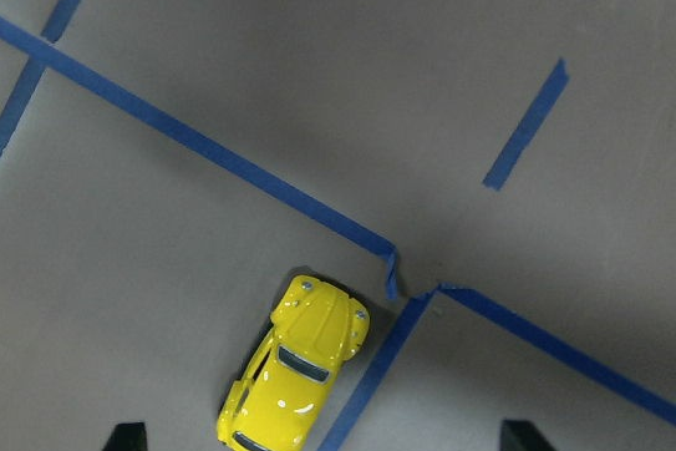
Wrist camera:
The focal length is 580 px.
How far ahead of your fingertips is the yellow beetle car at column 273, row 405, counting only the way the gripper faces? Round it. 13 cm
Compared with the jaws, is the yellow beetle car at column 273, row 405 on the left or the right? left
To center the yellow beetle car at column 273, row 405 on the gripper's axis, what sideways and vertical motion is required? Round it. left 2 cm; down 5 cm
